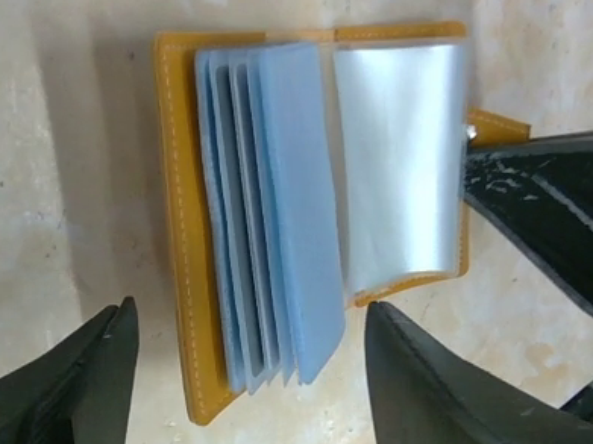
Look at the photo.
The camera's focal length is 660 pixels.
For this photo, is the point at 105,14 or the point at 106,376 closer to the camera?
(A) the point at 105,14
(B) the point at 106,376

B

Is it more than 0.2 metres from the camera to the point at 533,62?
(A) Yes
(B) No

A

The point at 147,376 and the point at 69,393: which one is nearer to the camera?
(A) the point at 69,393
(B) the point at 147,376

A

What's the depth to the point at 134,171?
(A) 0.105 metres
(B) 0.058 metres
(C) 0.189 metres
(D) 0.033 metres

C

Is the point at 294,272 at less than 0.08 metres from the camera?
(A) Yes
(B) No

B

